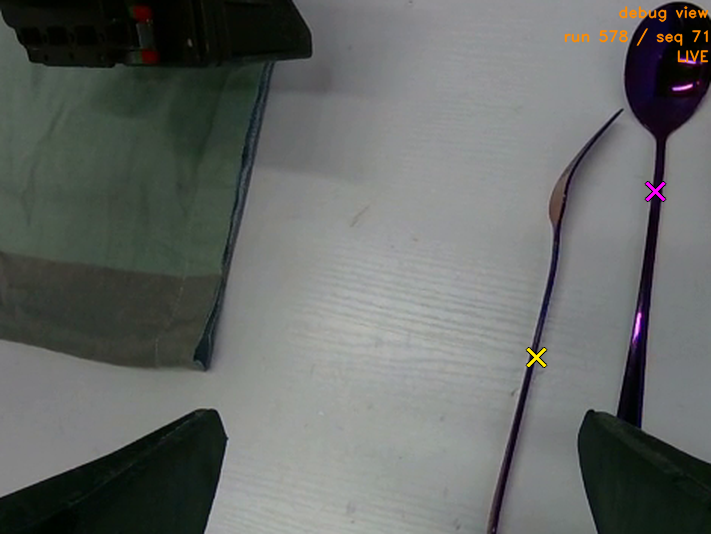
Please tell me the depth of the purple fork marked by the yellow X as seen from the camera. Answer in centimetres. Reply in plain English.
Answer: The purple fork marked by the yellow X has a depth from the camera of 28.3 centimetres.
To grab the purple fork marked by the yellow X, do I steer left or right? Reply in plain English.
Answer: For alignment with the purple fork marked by the yellow X, the direction of travel is right.
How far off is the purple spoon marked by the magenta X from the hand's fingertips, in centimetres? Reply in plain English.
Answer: The gap from the gripper tips to the purple spoon marked by the magenta X is around 19.8 centimetres.
